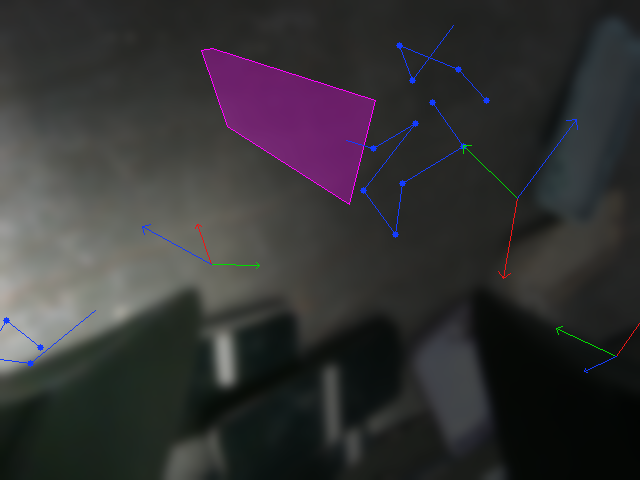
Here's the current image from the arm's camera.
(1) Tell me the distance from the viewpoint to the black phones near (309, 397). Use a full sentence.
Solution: In this image, the depth of the black phones near (309, 397) is roughly 301 millimetres.
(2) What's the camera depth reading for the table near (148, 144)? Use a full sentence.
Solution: Measured from the camera, the table near (148, 144) is 224 millimetres away.
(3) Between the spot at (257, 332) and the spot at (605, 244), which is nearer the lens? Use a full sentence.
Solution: From the camera's viewpoint, the closer of the spot at (605, 244) and the spot at (257, 332) is the spot at (257, 332).
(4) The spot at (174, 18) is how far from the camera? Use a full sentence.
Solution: Along the camera's viewing axis, the spot at (174, 18) is 212 millimetres out.
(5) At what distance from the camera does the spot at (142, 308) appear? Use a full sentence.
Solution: The spot at (142, 308) has a depth from the camera of 247 millimetres.
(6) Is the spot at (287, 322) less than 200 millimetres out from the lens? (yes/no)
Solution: no
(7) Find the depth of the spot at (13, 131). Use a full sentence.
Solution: The distance from the camera to the spot at (13, 131) comes out to 198 millimetres.
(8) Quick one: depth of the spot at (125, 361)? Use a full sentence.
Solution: Relative to the camera, the spot at (125, 361) sits at a depth of 98 millimetres.
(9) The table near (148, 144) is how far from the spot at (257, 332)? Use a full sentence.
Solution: The real-world distance between the spot at (257, 332) and the table near (148, 144) is approximately 120 millimetres.
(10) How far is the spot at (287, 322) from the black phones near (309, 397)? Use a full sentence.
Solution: The direct distance between the spot at (287, 322) and the black phones near (309, 397) works out to 57 millimetres.
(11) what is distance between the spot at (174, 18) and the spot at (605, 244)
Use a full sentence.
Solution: The actual distance between the spot at (174, 18) and the spot at (605, 244) is close to 424 millimetres.
